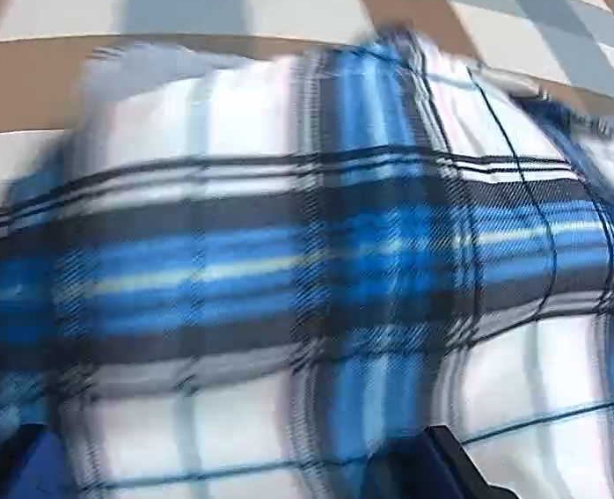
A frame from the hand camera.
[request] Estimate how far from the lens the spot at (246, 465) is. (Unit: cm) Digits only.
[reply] 10.7
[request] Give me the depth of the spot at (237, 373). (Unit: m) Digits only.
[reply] 0.111
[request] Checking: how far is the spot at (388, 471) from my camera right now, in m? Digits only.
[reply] 0.112
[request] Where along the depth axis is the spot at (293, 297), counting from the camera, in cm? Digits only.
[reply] 11.3
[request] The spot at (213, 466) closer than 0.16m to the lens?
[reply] yes
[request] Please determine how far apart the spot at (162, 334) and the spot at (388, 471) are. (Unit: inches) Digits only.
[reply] 2.3
